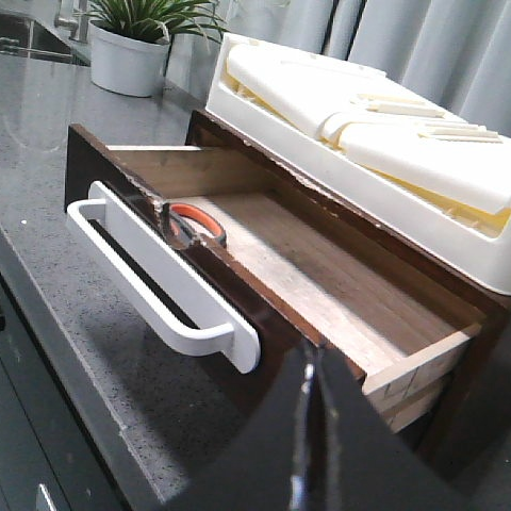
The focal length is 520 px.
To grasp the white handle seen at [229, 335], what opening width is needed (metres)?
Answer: I'd put it at 0.039 meters.
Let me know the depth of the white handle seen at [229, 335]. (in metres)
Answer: It's roughly 0.282 meters from the lens.
